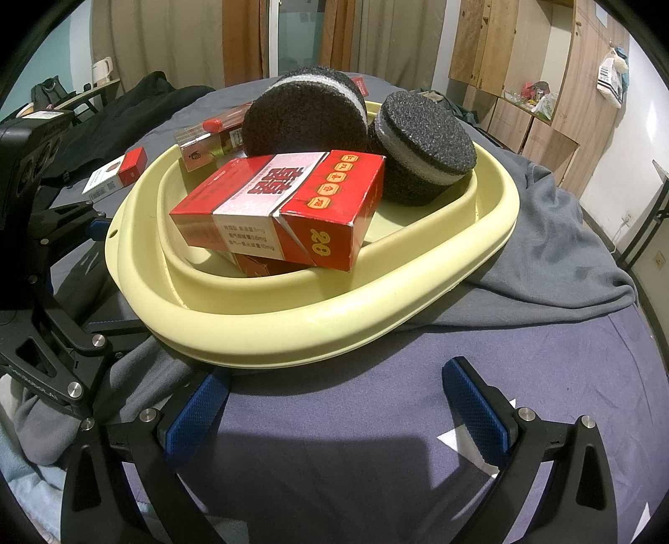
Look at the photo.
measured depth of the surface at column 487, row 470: 3.0 in
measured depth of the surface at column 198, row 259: 4.8 in
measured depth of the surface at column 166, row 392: 3.4 in
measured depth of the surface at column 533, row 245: 5.5 in
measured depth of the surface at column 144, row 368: 3.5 in
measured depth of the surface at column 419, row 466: 3.2 in
